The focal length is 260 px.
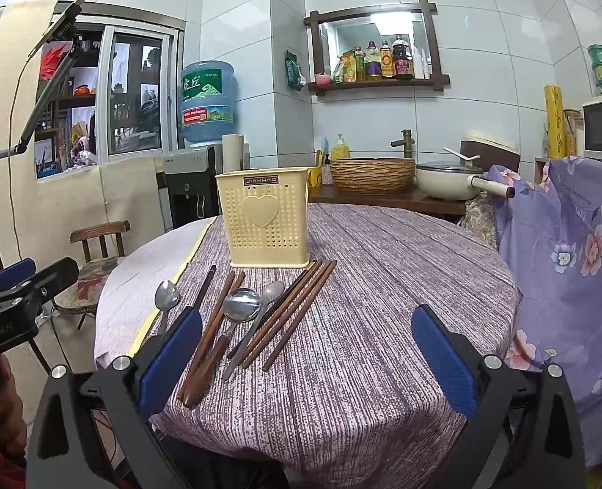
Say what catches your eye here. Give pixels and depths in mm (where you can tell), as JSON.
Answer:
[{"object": "steel spoon", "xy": [165, 298], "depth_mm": 306}, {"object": "cream perforated utensil holder", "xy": [265, 218], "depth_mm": 390}, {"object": "flowered purple cover", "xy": [580, 277]}, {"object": "black chopstick", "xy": [204, 288], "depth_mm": 357}, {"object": "wooden-handled spoon", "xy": [224, 332], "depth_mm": 263}, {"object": "purple striped cloth", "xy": [389, 281], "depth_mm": 349}]

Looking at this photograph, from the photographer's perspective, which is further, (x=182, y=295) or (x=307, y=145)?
(x=307, y=145)

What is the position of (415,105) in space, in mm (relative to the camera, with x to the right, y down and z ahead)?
(589, -711, 1105)

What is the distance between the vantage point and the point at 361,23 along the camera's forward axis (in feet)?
3.40

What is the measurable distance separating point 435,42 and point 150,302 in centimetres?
153.6

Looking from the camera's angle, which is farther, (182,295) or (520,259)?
(520,259)

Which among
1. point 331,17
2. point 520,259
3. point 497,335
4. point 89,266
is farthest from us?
point 331,17

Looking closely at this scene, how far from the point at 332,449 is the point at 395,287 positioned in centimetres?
23.8

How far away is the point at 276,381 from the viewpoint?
0.648ft

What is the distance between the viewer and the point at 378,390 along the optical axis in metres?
0.18

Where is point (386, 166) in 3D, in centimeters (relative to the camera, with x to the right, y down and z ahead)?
(32.3, -29.2, 91.8)

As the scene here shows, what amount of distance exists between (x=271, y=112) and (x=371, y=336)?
3.550 ft

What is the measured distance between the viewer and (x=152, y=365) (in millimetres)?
67

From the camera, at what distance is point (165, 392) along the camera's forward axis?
7.0cm

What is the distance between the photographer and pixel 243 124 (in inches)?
44.94

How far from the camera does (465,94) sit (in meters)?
0.96

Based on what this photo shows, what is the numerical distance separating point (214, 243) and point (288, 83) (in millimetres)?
954

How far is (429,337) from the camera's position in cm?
8.9
